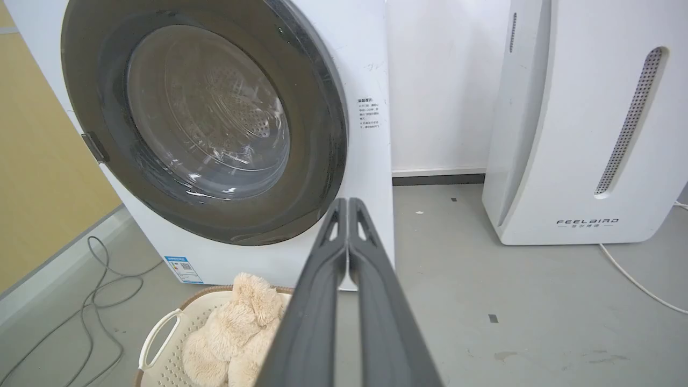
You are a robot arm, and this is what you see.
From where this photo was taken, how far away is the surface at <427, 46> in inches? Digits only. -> 29.8
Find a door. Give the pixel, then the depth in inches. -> <317, 177>, 16.7 inches
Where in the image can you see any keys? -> not visible
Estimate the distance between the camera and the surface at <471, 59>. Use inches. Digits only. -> 29.9
